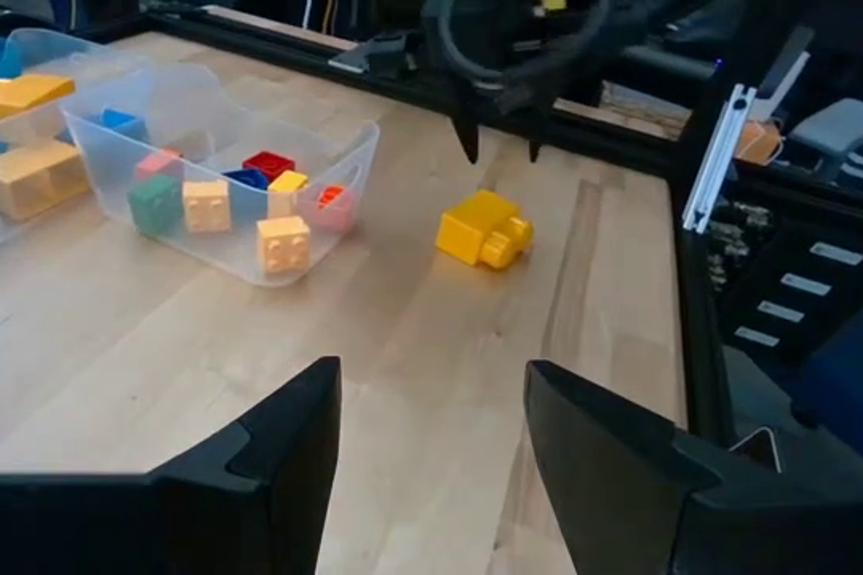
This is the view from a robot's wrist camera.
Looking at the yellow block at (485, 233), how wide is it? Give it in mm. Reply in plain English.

I'd put it at 69 mm.

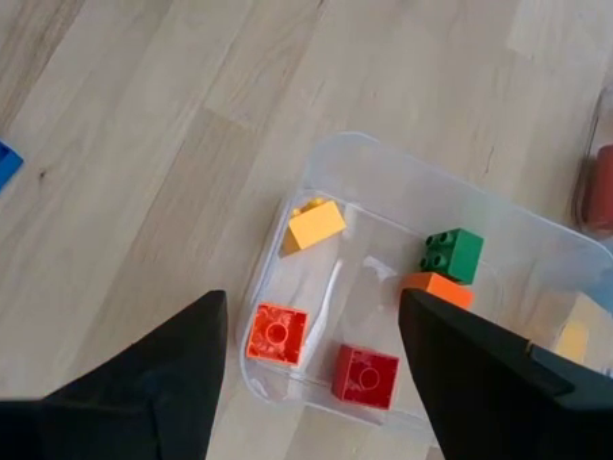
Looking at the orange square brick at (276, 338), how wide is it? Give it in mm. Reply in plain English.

I'd put it at 31 mm.

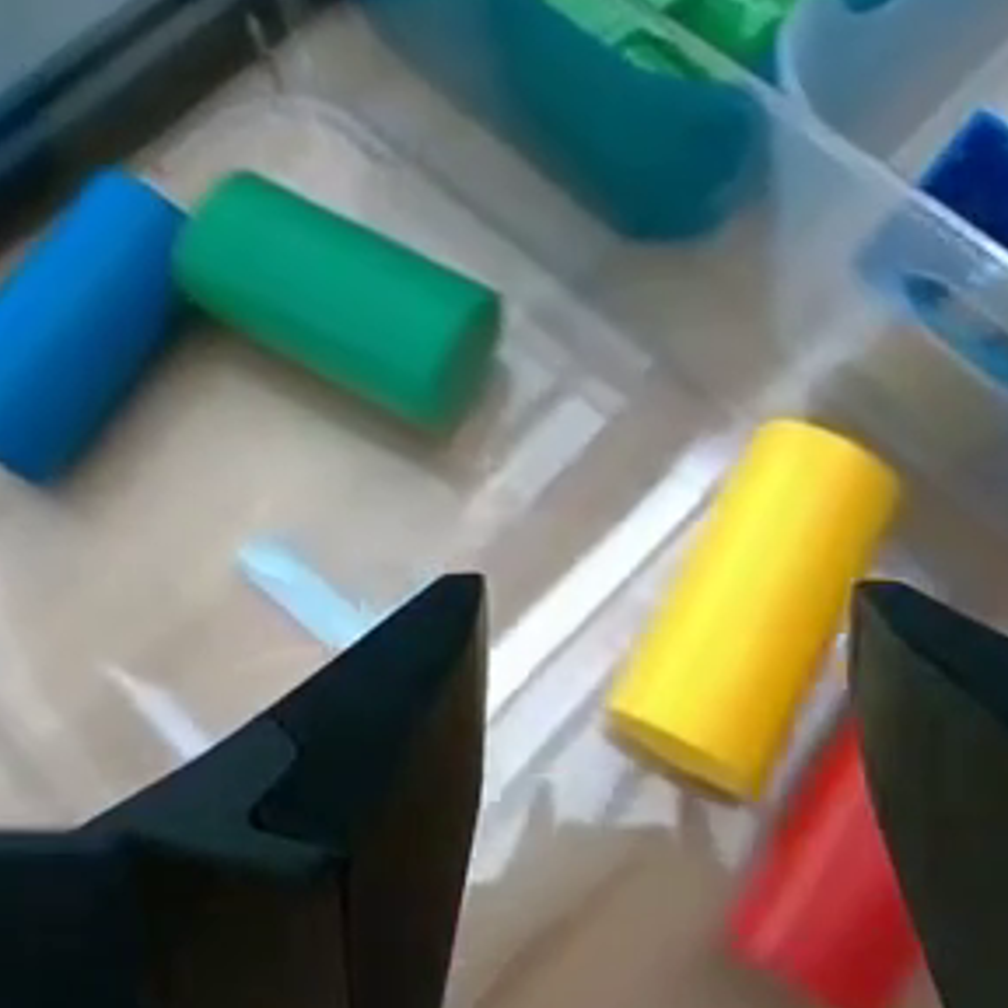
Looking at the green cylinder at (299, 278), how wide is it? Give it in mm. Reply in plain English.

I'd put it at 31 mm.

